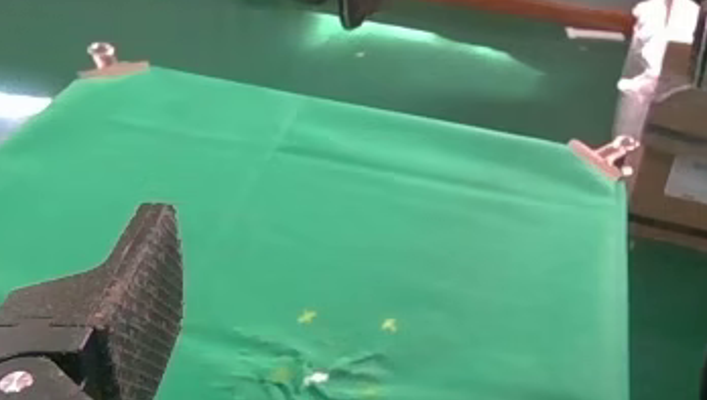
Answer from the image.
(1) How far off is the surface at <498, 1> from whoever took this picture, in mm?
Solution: 2992 mm.
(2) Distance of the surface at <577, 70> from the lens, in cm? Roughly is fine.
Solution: 263 cm.
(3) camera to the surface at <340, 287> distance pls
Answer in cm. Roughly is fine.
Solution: 70 cm.
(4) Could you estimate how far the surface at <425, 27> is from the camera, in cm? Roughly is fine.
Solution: 284 cm.
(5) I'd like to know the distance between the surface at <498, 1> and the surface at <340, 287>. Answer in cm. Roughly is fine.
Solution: 247 cm.
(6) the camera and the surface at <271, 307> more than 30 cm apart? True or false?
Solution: True.
